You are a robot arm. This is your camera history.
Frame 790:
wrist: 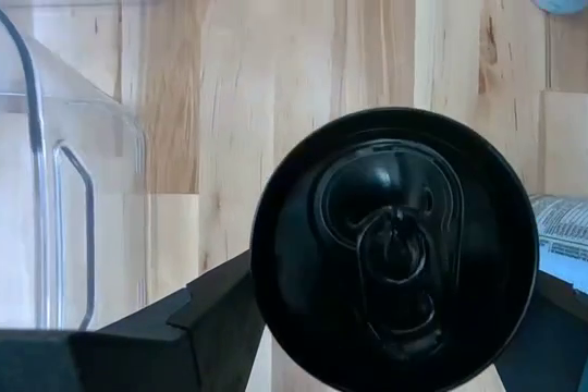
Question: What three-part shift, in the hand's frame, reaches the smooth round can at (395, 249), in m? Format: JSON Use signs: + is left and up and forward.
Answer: {"left_m": -0.003, "up_m": 0.015, "forward_m": -0.022}

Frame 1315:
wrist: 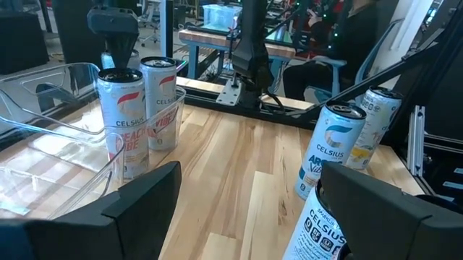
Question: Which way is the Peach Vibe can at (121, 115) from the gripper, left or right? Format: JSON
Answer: {"estimate": "left"}

